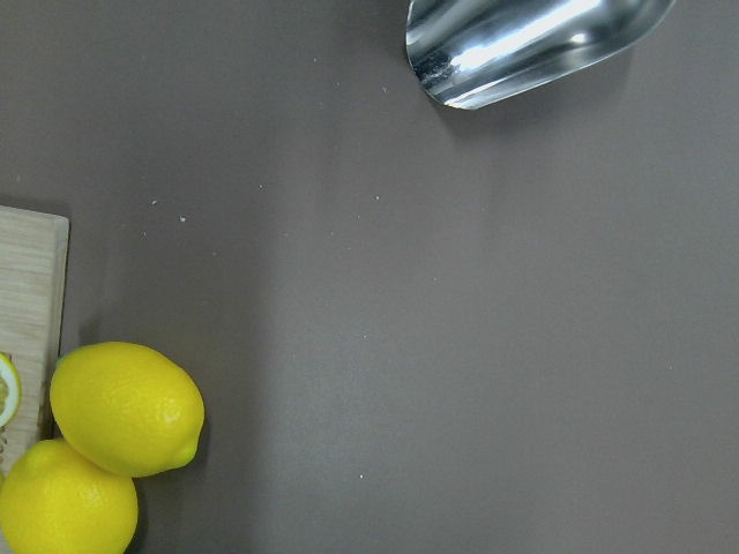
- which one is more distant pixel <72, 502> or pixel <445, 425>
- pixel <445, 425>
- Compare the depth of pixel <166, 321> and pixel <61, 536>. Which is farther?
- pixel <166, 321>
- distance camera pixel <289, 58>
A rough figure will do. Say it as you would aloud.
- three hundred fourteen millimetres
